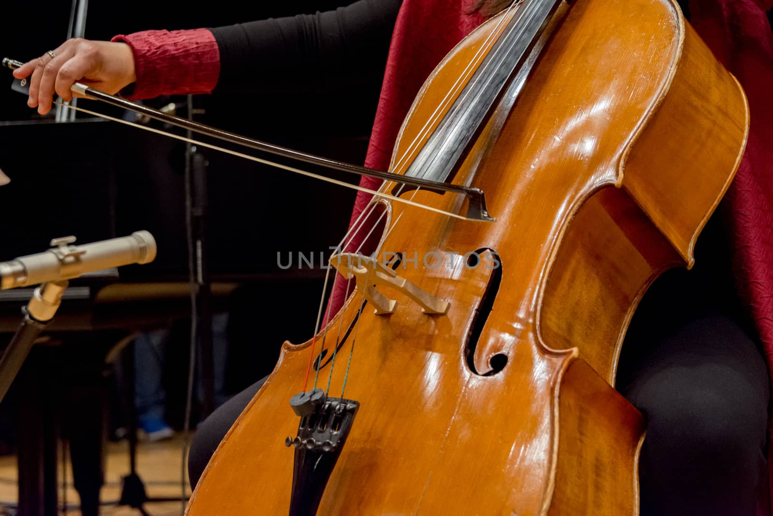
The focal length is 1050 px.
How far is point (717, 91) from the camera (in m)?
1.235
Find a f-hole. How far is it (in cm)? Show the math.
Location: (485, 309)
Edge pixels: (483, 375), (486, 247)
Size in the image = √((486 − 483)² + (375 − 247)²) = 128 px
Real size ≈ 13.0 cm
Distance = focal length × real size / size in the image = 1050 × 13.0 / 128 = 106.6 cm
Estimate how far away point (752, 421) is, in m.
1.107
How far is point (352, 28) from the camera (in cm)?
154.0
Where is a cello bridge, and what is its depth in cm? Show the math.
Location: (383, 278)
Edge pixels: (331, 258), (445, 312)
Size in the image = √((445 − 331)² + (312 − 258)²) = 126 px
Real size ≈ 13.0 cm
Distance = focal length × real size / size in the image = 1050 × 13.0 / 126 = 108.3 cm
